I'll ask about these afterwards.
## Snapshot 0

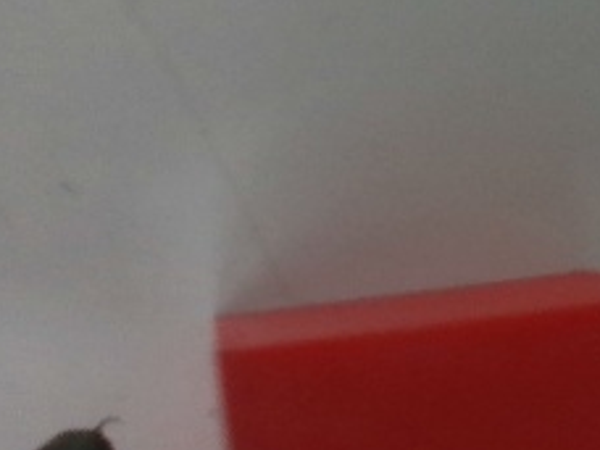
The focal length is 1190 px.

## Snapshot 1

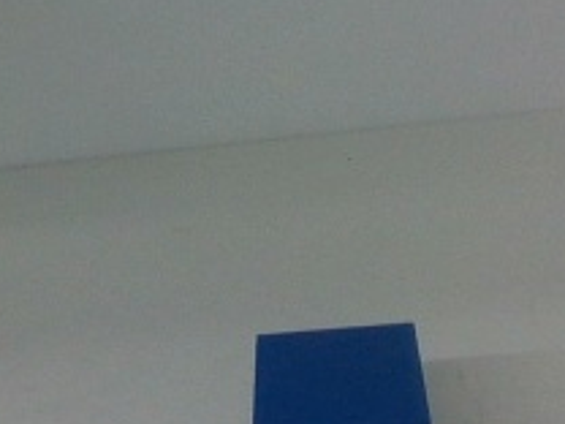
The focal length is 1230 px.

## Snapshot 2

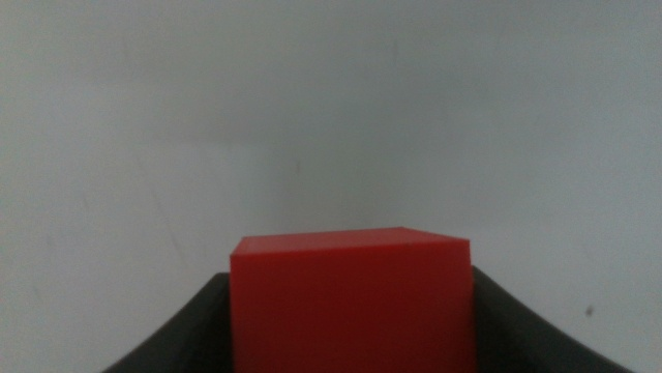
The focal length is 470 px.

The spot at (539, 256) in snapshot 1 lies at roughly 52.3 centimetres from the camera.
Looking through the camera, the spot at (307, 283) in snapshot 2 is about 11.5 centimetres away.
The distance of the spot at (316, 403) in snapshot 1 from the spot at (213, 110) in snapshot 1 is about 33.4 centimetres.
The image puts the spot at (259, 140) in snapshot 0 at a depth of 15.9 centimetres.
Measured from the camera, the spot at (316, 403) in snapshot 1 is 35.0 centimetres away.
